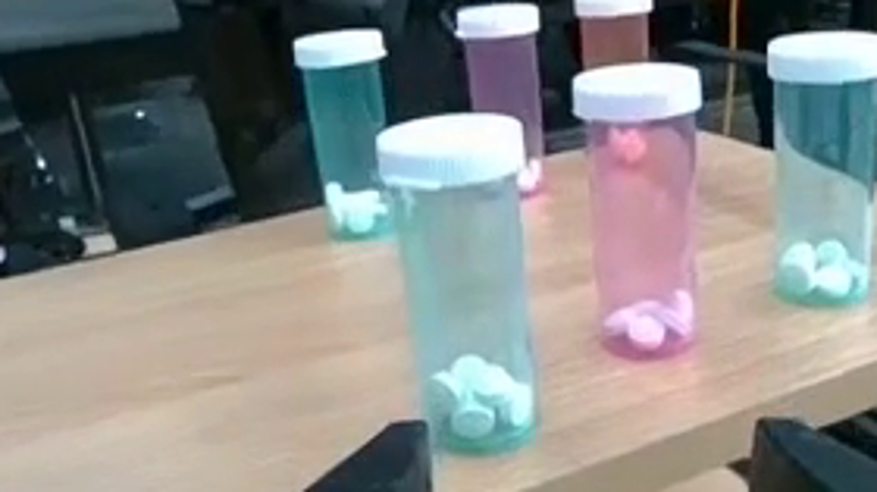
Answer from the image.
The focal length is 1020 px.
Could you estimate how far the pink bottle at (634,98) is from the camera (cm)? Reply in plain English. The camera sees the pink bottle at (634,98) at a depth of 21.0 cm.
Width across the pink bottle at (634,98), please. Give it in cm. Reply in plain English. The pink bottle at (634,98) is roughly 2.3 cm across.
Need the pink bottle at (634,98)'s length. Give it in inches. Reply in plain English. The physical length of the pink bottle at (634,98) comes to roughly 2.6 in.
